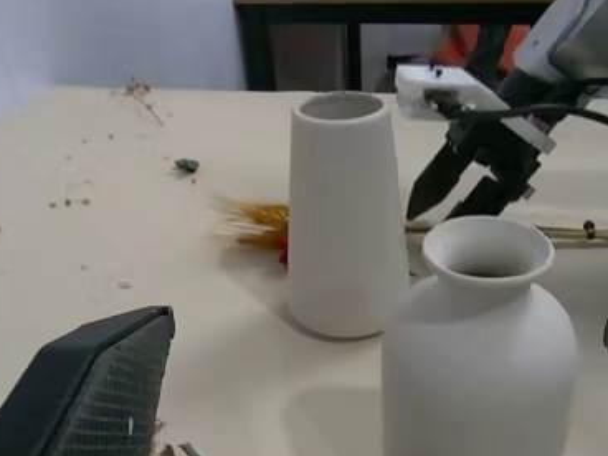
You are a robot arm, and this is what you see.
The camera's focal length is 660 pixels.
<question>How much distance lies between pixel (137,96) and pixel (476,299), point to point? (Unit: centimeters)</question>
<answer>73.8 cm.</answer>
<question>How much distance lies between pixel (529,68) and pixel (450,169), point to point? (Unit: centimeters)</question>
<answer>8.3 cm.</answer>
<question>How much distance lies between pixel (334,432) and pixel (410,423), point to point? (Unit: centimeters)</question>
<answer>10.4 cm.</answer>
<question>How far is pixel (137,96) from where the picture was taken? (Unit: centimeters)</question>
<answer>87.7 cm.</answer>
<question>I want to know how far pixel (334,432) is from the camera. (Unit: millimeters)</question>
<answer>330 mm.</answer>
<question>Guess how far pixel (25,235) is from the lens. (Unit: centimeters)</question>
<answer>55.5 cm.</answer>
